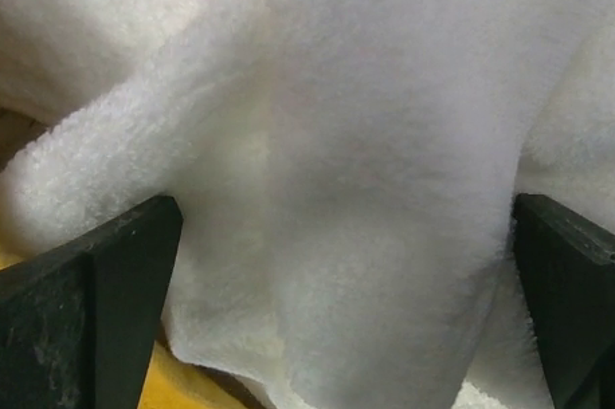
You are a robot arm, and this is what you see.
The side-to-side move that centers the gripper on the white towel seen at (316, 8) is 0.2 inches to the left.
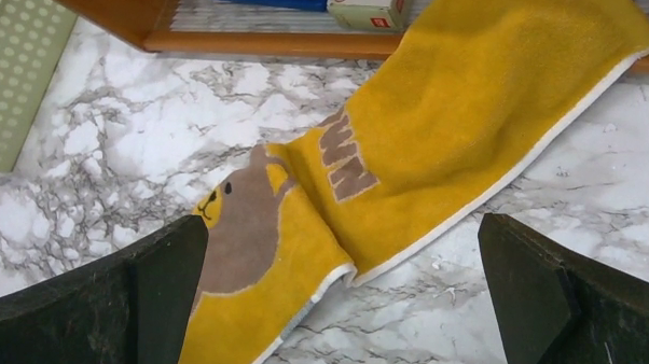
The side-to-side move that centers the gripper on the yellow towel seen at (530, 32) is 3.9 inches to the right.
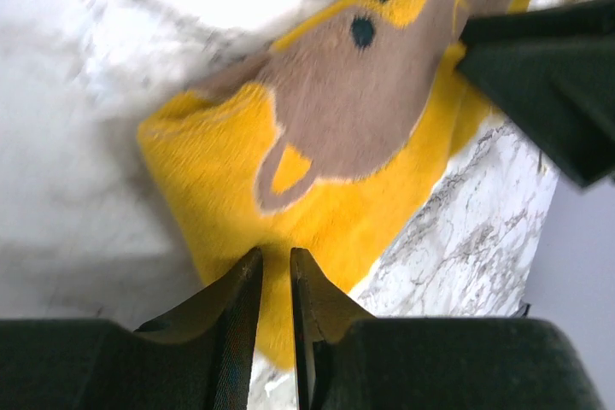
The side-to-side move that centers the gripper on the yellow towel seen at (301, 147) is 0.4 inches to the right.
